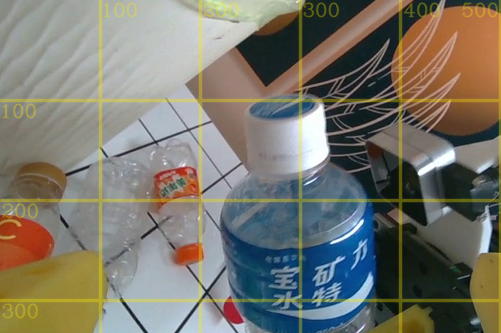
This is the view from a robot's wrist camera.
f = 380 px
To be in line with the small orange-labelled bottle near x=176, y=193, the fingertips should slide 13.0 cm to the left.
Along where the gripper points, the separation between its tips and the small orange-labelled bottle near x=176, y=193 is 29.7 cm.
